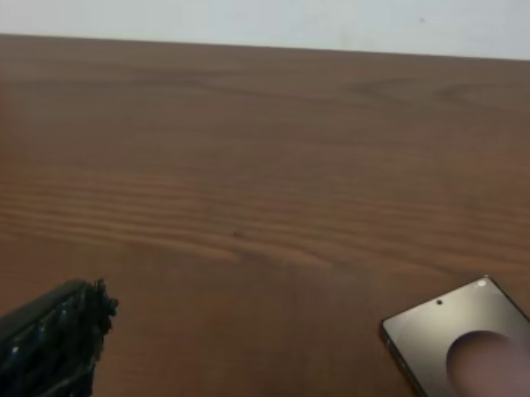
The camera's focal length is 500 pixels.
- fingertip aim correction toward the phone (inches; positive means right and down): (2.9, 5.7)
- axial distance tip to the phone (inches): 4.2
